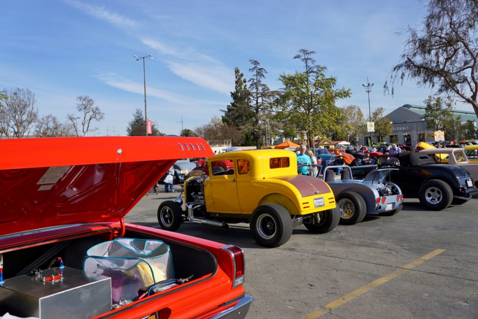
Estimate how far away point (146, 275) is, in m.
2.668
